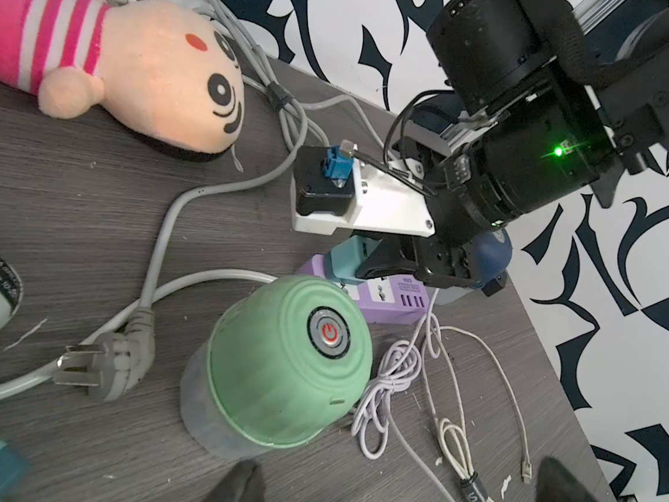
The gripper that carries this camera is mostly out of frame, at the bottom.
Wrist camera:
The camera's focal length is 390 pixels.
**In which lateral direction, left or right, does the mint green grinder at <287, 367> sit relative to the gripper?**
That's left.

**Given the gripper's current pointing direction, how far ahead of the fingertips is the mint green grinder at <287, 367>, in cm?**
About 8.6cm, forward only.

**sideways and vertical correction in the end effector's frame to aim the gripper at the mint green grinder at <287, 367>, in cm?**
Move 5.0cm left and 4.1cm down.

